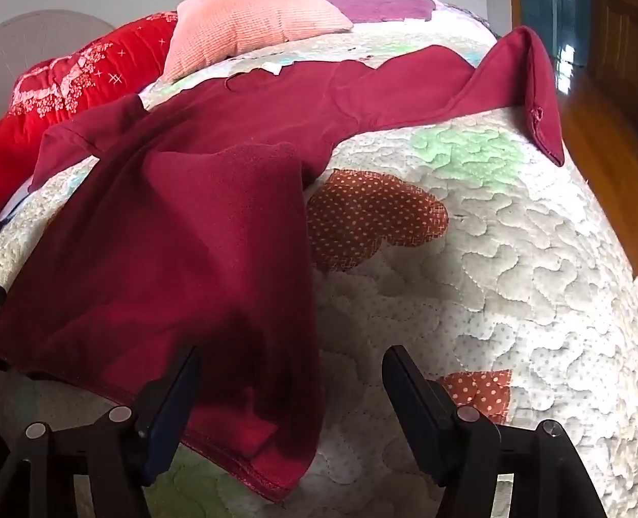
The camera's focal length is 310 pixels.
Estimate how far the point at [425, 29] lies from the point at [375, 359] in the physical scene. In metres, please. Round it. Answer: They're about 0.69 metres apart.
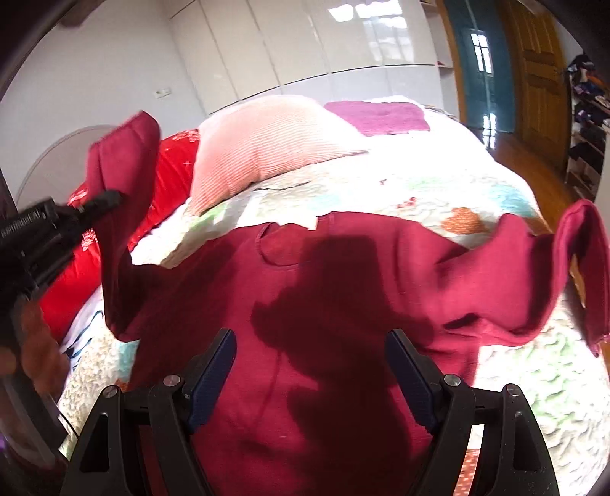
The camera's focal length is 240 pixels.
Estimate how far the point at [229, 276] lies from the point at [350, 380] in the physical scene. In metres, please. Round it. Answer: They're about 0.20 metres apart.
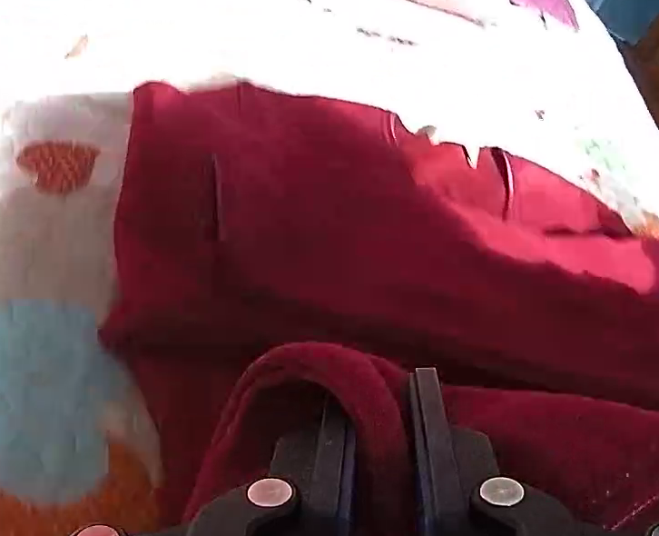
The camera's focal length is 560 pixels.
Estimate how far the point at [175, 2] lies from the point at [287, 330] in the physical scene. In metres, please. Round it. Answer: They're about 0.29 metres apart.
